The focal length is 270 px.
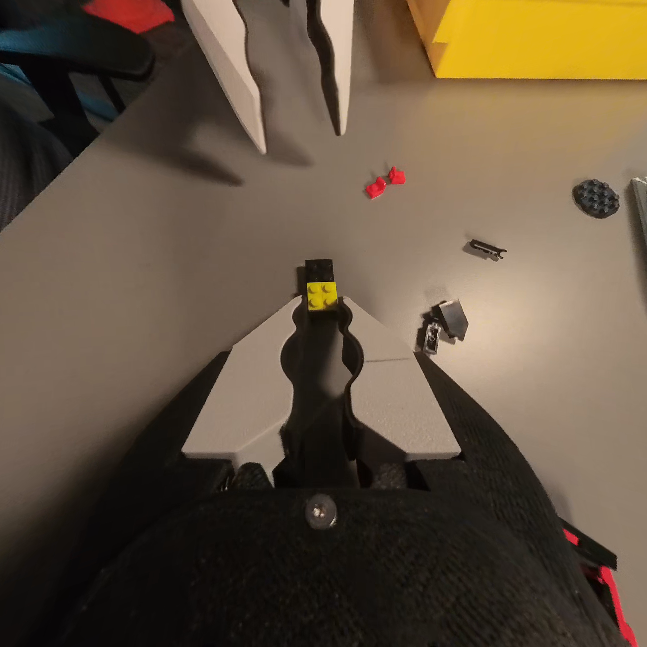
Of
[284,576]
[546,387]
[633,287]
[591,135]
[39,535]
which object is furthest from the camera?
[591,135]

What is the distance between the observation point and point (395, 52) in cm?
23.1

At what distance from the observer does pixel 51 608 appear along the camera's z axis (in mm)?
106

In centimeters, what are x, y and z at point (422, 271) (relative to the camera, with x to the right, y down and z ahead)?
(6.2, -3.3, 17.1)

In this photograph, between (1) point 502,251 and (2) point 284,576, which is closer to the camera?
(2) point 284,576

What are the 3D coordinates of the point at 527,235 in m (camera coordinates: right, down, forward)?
(0.141, -0.061, 0.187)

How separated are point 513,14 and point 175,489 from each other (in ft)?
1.06

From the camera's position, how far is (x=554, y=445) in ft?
0.48

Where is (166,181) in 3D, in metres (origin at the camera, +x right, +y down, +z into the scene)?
(-0.098, -0.089, 0.171)

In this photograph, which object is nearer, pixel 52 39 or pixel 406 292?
pixel 406 292

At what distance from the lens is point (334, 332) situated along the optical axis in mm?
153

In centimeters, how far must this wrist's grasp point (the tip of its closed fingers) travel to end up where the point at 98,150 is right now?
17.2

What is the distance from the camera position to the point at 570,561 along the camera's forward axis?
0.154ft

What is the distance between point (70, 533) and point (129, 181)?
0.606 ft

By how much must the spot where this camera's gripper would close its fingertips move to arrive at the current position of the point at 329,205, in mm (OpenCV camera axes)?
(4, -64, 25)

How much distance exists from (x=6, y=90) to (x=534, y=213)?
176.4 centimetres

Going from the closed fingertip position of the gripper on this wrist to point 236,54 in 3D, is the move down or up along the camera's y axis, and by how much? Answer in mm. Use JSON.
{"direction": "up", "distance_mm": 114}

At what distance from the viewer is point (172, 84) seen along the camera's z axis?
195 millimetres

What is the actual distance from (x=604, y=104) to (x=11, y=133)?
0.49 meters

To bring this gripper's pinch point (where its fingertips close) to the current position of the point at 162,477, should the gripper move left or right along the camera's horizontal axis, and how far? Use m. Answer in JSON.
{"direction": "left", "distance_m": 0.035}

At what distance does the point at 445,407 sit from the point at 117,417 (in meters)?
0.14

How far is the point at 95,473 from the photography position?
0.12 m

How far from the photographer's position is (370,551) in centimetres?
4.5

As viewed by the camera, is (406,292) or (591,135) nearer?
(406,292)

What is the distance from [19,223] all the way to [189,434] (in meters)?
0.18

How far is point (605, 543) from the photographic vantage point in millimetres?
134

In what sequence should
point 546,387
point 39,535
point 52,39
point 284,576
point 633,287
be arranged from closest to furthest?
point 284,576, point 39,535, point 546,387, point 633,287, point 52,39
